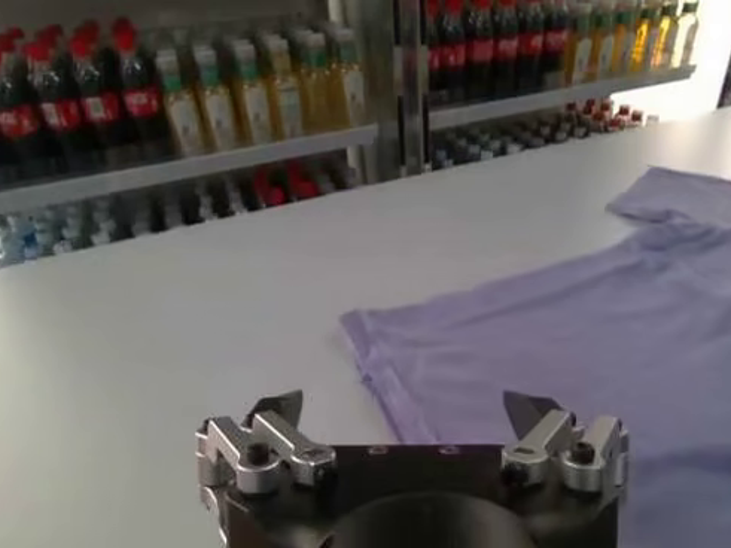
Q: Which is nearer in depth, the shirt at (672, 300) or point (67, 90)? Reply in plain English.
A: Of the shirt at (672, 300) and point (67, 90), the camera is closer to the shirt at (672, 300).
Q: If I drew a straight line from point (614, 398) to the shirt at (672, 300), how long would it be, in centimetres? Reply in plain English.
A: The real-world distance between point (614, 398) and the shirt at (672, 300) is approximately 13.0 centimeters.
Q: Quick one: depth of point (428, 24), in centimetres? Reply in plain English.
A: From the look of it, point (428, 24) is 107.2 centimeters from the camera.
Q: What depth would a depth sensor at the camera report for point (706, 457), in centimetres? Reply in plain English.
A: From the lens, point (706, 457) is about 26.0 centimeters away.
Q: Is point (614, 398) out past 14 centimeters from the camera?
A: yes
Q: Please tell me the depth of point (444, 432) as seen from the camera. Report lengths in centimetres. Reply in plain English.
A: Point (444, 432) is at a depth of 29.4 centimeters.
